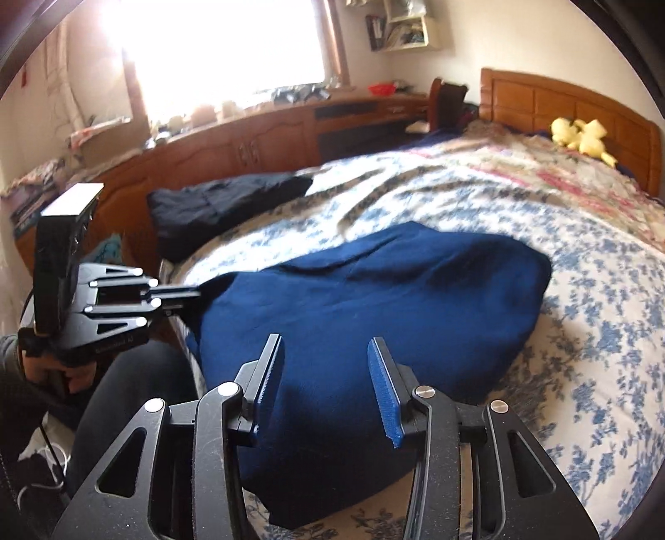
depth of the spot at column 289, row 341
Around 16.4 cm.
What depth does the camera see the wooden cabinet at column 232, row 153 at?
The camera is 97.7 cm from the wooden cabinet at column 232, row 153.
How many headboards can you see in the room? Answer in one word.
One
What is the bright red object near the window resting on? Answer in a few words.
The wooden desk or counter
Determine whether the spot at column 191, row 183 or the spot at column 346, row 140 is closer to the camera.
The spot at column 191, row 183 is closest.
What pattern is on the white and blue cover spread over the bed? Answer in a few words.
Blue floral print
